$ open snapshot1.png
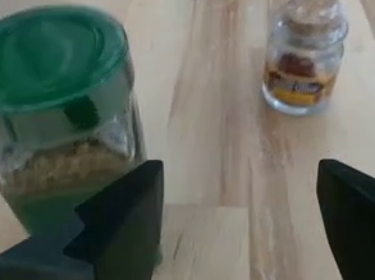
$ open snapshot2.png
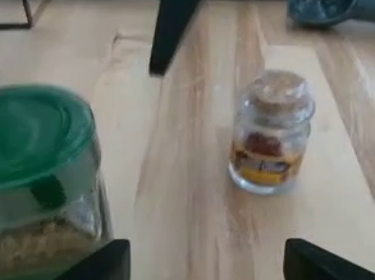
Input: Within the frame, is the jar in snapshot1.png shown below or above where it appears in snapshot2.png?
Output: above
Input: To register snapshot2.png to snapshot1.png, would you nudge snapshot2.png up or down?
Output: up
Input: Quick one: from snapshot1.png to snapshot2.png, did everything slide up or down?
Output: down
